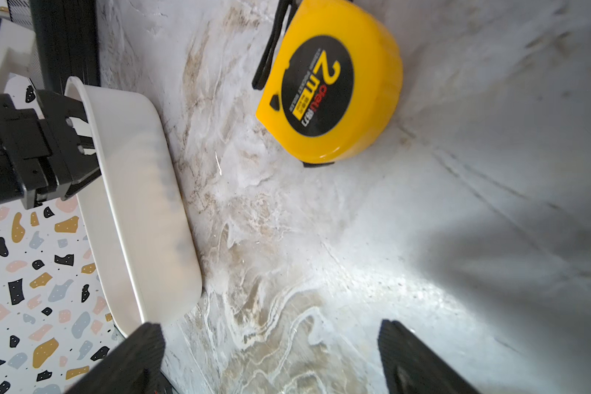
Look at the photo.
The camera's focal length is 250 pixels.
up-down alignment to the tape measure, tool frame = up by 3.2 inches
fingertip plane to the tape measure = 1.5 inches
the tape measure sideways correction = right by 0.9 inches
